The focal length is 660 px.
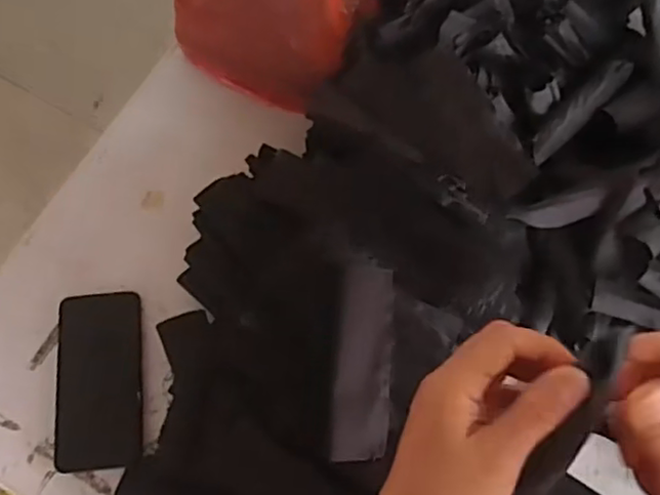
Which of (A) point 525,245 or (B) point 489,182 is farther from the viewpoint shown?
(A) point 525,245

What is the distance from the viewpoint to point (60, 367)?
0.63 meters

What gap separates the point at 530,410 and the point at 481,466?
0.121 ft

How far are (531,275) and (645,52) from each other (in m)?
0.24

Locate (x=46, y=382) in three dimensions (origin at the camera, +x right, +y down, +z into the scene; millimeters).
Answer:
(-274, 131, 635)

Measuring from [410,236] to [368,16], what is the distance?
0.24 m

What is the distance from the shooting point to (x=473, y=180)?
597 millimetres

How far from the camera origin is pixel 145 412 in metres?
0.62

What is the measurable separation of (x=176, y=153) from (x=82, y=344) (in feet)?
0.72

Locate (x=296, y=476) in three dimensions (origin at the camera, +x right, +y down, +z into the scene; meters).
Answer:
(-0.027, 0.189, 0.544)

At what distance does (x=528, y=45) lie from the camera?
2.134ft

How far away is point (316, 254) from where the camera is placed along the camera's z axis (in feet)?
1.83

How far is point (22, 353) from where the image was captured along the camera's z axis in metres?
0.65

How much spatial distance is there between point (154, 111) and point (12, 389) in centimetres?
31.4

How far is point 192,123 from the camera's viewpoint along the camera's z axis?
0.71m

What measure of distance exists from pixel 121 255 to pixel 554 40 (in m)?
0.49

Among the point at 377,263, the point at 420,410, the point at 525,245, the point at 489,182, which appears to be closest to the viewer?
the point at 420,410

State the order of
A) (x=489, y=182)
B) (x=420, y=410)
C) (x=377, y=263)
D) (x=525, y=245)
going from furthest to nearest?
1. (x=525, y=245)
2. (x=489, y=182)
3. (x=377, y=263)
4. (x=420, y=410)

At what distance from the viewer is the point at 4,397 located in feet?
2.07

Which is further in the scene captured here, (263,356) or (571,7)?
(571,7)

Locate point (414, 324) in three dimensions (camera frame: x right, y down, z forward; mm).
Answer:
(69, 63, 541)

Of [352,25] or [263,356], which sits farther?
[352,25]

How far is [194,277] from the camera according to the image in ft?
2.08
